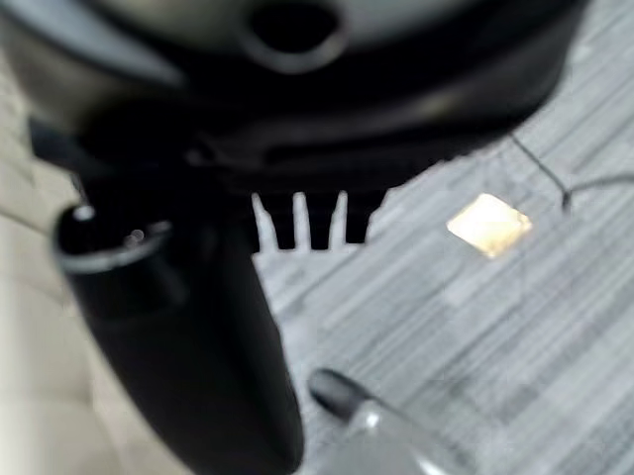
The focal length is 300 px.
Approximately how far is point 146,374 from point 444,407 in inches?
23.62

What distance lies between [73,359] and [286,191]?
0.569m

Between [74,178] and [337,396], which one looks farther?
[337,396]

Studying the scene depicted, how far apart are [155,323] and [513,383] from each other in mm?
655

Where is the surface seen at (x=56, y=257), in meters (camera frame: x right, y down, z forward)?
(-0.056, 0.002, 0.065)

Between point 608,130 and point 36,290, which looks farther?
point 608,130

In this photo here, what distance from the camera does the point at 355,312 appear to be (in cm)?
63.8

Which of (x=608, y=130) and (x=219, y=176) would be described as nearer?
(x=219, y=176)

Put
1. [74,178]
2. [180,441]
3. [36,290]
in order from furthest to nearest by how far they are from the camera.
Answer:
[36,290] > [180,441] > [74,178]

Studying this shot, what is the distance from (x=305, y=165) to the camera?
0.209 feet

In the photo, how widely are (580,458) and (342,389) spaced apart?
15.87 inches

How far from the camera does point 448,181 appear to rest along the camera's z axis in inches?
28.32

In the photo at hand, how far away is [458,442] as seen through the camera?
0.521m

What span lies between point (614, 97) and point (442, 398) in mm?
818

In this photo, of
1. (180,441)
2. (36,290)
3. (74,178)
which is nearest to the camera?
(74,178)

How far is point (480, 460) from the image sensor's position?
50.8 cm

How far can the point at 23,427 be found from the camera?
0.344 m

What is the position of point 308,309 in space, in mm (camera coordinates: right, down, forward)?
(-17, 137, 665)

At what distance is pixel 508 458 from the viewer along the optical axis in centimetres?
50.3

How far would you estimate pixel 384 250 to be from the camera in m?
0.682

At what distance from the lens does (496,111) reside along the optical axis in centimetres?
5.6

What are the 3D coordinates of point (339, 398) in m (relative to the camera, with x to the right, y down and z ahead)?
(0.045, 0.288, 0.574)

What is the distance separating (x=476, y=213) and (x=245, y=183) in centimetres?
71.7
